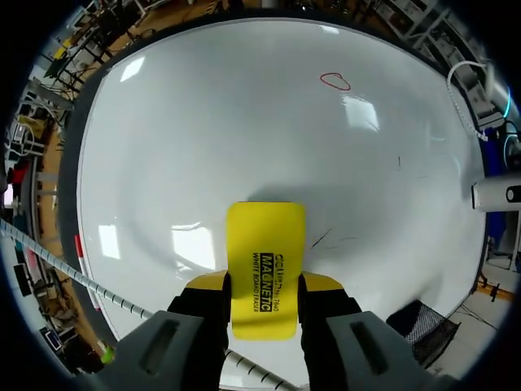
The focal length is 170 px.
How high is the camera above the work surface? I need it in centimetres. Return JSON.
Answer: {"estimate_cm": 14.5}
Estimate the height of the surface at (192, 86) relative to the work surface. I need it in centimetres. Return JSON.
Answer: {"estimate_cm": 0.0}
